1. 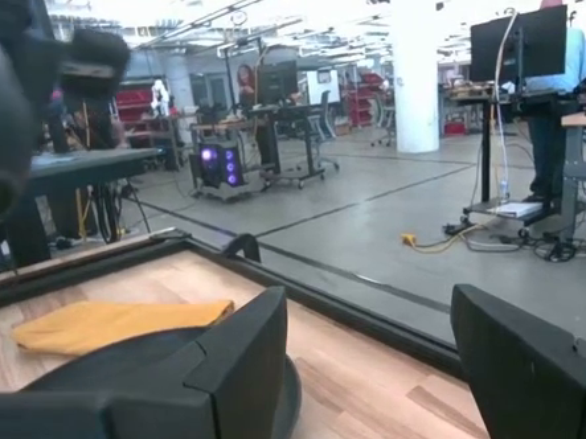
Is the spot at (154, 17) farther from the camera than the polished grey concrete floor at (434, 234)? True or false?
true
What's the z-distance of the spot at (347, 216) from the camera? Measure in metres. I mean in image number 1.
3.57 m
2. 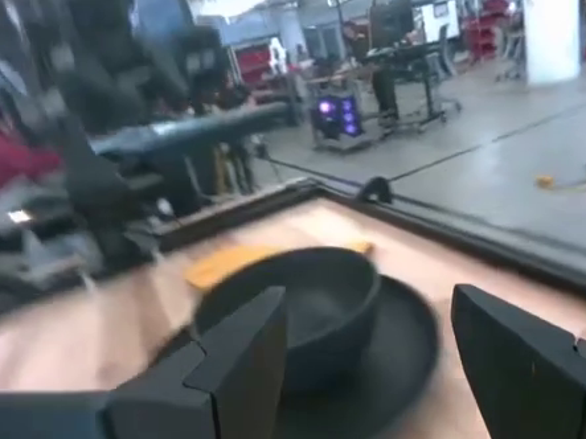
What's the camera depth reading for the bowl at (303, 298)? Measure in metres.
0.41 m
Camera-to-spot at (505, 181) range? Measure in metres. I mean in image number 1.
3.28 m
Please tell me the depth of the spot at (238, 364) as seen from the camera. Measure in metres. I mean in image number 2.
0.07 m
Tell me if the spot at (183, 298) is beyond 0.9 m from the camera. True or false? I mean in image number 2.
false
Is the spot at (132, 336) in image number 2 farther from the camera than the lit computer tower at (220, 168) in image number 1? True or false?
false
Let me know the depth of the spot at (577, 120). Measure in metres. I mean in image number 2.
3.40 m
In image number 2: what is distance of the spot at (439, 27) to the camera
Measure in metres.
4.53 m
